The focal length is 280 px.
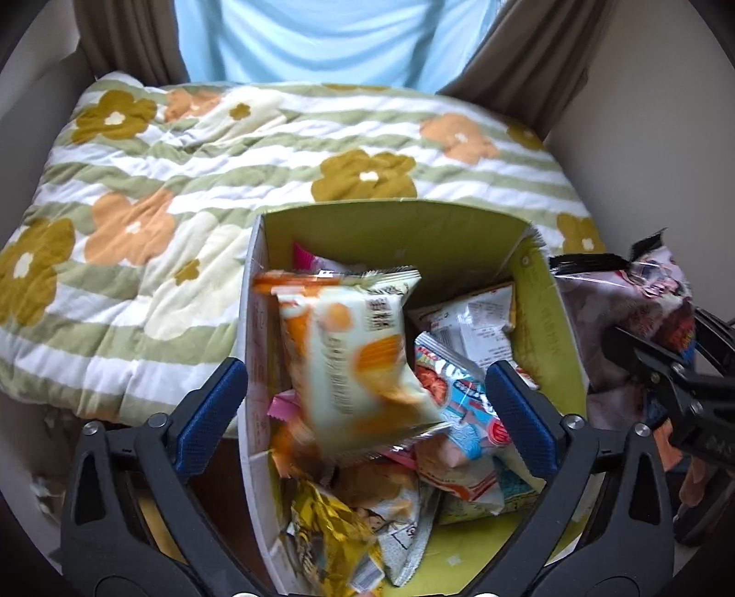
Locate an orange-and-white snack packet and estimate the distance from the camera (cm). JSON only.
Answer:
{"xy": [354, 349], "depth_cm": 14.1}

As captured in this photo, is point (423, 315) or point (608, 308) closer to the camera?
point (608, 308)

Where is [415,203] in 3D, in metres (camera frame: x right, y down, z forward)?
(0.040, -0.063, 0.221)

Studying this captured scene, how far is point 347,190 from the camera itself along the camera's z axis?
2.032 ft

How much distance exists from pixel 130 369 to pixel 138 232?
1.002ft

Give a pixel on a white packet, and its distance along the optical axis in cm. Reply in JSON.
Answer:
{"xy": [478, 322], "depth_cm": 23.3}

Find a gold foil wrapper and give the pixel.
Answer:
[331, 524]

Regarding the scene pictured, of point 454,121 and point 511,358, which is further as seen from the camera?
point 454,121

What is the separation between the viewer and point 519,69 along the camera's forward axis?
83.7 cm

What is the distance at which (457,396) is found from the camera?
0.549 ft

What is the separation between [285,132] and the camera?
693 mm

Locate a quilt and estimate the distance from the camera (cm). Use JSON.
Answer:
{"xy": [184, 184], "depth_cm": 56.6}

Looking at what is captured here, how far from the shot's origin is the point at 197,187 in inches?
22.29

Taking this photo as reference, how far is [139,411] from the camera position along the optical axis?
32.3cm

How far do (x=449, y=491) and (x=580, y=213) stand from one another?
996 millimetres

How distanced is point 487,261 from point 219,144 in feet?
2.40

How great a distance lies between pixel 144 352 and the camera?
36.6 cm

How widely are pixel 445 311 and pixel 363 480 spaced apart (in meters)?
0.16

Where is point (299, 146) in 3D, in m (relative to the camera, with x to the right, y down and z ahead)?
(-0.179, -0.358, 0.678)

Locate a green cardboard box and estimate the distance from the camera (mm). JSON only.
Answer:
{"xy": [460, 239], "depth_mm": 257}

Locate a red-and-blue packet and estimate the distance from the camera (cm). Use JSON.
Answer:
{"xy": [464, 404], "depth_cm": 16.1}

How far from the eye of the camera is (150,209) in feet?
1.67

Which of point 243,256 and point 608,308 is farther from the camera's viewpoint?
point 243,256
